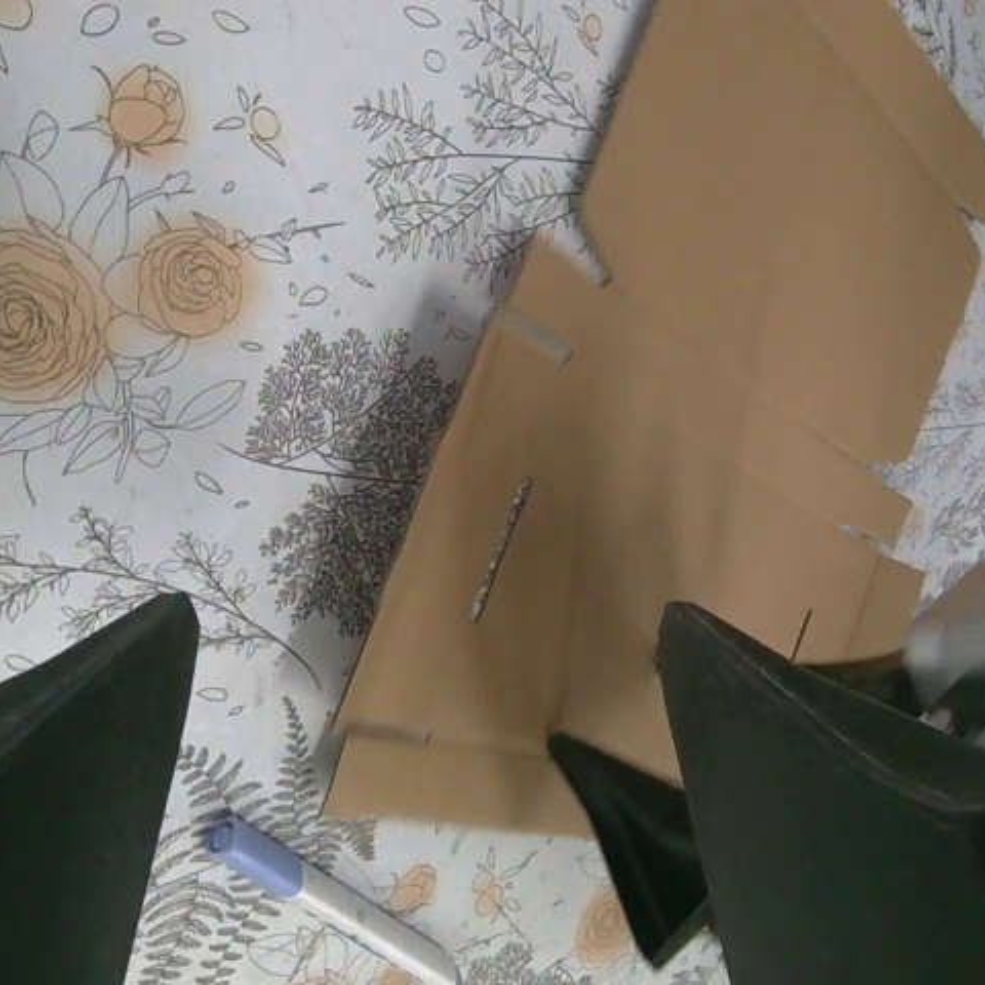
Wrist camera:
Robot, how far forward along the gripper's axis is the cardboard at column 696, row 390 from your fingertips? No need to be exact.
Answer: 16 cm
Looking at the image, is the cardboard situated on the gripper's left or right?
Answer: right
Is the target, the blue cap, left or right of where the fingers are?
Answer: left
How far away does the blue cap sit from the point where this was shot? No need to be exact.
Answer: 25 cm
